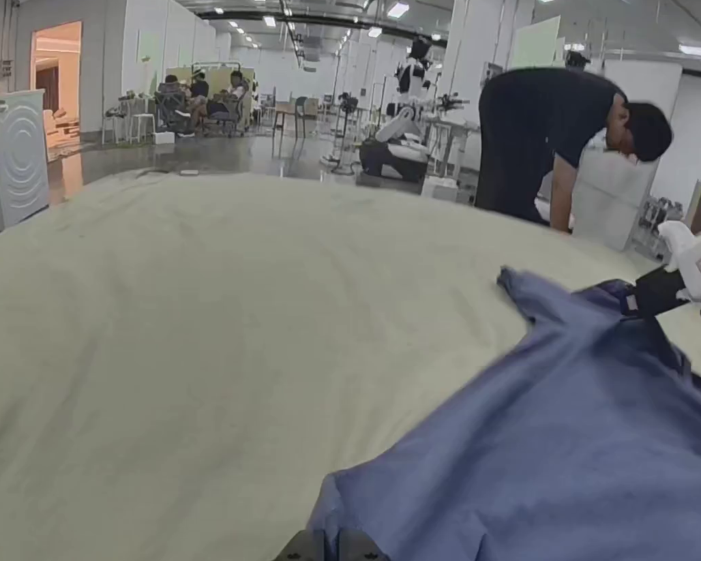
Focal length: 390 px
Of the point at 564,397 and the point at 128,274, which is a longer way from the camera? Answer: the point at 128,274
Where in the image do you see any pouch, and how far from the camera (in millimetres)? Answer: I can't see the pouch here.
